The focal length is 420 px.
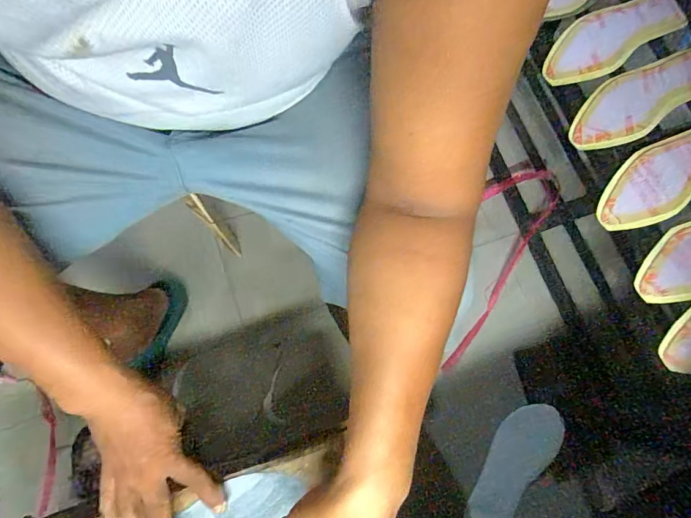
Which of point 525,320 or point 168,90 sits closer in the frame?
point 168,90

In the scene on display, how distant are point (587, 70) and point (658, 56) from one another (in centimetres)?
10.8

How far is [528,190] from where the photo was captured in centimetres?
89.0

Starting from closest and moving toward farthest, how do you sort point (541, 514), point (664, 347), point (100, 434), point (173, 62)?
point (173, 62) → point (100, 434) → point (664, 347) → point (541, 514)

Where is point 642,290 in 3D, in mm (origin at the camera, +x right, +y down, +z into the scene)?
(397, 43, 528)

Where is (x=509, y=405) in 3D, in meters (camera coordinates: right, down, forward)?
(0.353, 0.314, 0.858)

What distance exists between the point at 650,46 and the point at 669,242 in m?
0.312

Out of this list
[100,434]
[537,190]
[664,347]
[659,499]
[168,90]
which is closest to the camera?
[168,90]

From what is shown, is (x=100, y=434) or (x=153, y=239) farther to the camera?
(x=153, y=239)

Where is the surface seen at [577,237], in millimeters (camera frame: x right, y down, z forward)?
(490, -45, 845)

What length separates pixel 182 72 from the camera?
0.296 meters

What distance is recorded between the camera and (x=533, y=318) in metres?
0.869

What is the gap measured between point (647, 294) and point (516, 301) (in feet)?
1.267

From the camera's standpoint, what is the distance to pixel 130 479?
40.8 centimetres

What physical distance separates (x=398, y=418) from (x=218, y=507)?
0.272m

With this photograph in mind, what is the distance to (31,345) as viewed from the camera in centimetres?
36.8

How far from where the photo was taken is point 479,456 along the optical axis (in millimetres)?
858

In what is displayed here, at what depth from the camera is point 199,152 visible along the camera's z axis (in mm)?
404

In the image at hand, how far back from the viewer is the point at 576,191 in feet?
2.731

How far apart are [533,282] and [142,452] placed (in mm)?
778

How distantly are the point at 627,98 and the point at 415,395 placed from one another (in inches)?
22.21

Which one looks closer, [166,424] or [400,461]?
[400,461]

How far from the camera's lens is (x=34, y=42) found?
264 mm
